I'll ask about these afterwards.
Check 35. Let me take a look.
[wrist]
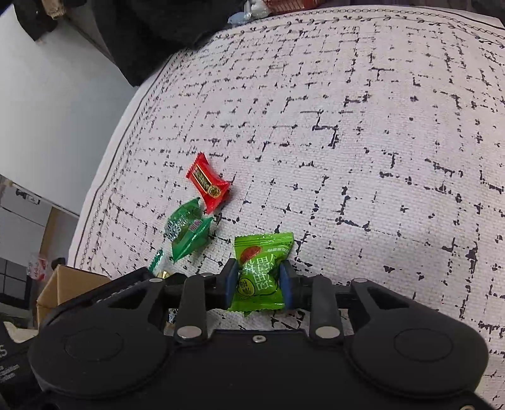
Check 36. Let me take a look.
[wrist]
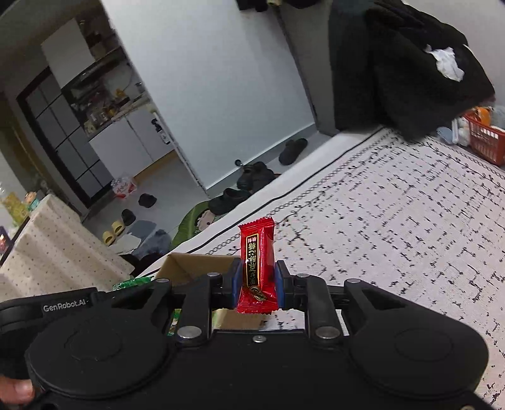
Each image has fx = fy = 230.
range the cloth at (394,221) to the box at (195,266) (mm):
309
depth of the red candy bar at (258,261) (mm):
137
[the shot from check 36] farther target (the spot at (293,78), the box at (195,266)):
spot at (293,78)
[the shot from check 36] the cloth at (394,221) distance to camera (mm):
317
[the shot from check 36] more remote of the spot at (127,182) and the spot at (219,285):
spot at (127,182)
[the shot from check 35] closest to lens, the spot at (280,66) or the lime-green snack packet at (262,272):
lime-green snack packet at (262,272)
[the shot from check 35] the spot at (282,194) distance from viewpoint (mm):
180
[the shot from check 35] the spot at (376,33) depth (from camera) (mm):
189
